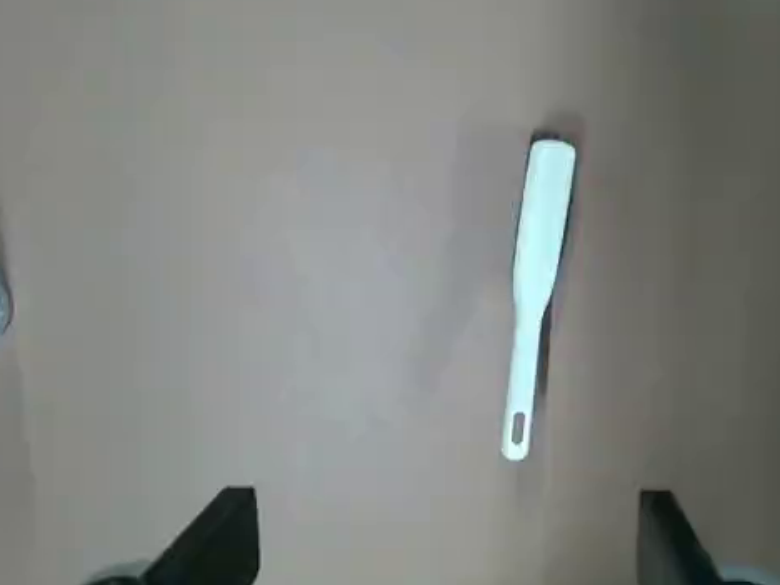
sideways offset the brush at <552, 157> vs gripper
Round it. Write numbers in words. Six centimetres right.
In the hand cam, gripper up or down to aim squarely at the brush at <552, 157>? Up.
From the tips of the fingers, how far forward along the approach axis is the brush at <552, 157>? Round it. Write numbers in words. Forty centimetres.
